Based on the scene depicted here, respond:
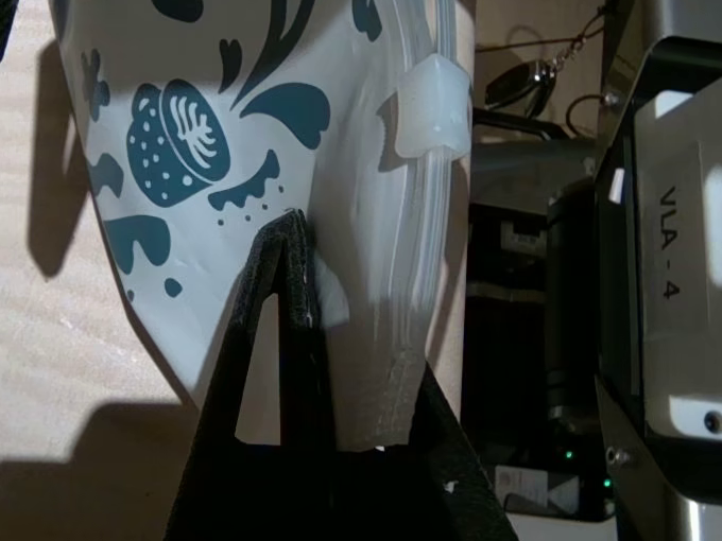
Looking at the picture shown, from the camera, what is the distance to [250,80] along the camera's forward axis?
0.12m

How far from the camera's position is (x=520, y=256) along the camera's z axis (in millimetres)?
859

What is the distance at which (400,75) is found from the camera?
9.0cm

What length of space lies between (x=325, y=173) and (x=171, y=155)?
0.04 m

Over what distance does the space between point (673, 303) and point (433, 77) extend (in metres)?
0.34

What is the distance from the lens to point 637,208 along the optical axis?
432 mm

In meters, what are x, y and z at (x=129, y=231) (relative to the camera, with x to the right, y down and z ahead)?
(-0.053, -0.009, 0.153)

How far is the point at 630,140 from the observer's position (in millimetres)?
446

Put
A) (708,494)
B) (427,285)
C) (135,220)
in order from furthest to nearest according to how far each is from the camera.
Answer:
(708,494) → (135,220) → (427,285)

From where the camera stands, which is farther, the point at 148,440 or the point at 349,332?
the point at 148,440

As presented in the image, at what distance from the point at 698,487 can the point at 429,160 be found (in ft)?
1.17

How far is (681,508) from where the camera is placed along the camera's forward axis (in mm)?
369

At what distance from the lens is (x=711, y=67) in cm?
44.4

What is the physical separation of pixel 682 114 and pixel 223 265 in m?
0.34

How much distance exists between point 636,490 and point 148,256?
13.16 inches

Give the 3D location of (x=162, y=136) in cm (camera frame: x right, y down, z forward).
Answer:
(-4.1, -2.8, 13.9)

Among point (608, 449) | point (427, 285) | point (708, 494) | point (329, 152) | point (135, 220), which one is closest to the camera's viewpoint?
point (427, 285)

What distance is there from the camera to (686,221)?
0.39 metres

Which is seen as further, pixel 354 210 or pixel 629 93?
pixel 629 93

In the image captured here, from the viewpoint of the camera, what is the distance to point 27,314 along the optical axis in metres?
0.17

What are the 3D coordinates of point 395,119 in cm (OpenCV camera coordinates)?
(0.4, -1.9, 8.9)

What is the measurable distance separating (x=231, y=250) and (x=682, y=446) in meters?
0.33

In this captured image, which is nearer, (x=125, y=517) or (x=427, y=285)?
(x=427, y=285)
